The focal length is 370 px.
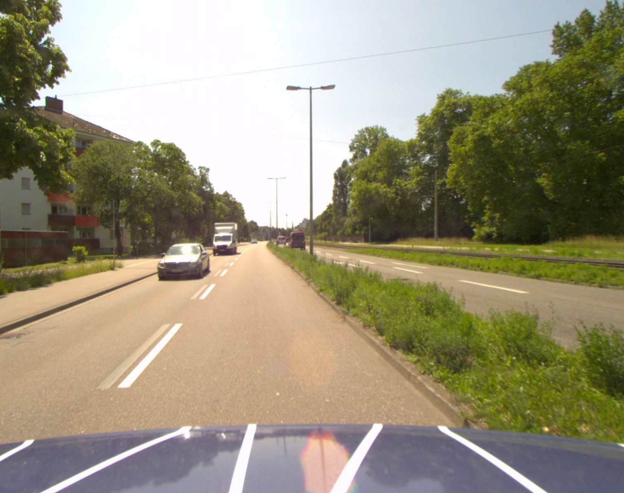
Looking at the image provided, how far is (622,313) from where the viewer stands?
8973 millimetres

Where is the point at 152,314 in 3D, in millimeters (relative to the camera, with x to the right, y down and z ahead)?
(-3801, 1599, 8273)

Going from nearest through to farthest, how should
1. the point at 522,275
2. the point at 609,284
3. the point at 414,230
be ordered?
the point at 609,284, the point at 522,275, the point at 414,230

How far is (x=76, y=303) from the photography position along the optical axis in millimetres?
8994

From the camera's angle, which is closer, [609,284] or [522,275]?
[609,284]

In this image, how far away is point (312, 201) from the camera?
1796 cm

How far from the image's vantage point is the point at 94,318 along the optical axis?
780 centimetres

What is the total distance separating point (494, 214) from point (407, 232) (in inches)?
875

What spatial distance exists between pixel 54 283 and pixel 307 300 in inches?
361

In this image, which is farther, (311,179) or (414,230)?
(414,230)

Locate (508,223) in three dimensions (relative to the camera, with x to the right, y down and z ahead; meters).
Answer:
(22.55, -2.74, 48.37)

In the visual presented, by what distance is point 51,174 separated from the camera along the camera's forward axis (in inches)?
526

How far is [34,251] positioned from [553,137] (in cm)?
5141

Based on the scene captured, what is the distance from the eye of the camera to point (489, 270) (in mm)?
18339

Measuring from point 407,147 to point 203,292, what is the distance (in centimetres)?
6320

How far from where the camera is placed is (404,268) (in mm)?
20501

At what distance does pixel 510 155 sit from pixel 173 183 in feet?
125

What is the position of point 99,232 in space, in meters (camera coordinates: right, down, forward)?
(-25.94, -1.63, 41.41)

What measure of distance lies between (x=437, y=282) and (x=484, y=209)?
5057 centimetres

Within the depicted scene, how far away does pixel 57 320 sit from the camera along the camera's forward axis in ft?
25.0

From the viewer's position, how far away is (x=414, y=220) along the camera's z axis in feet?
221

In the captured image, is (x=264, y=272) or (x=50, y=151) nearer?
(x=50, y=151)

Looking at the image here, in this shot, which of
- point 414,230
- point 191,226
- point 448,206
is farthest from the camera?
point 414,230
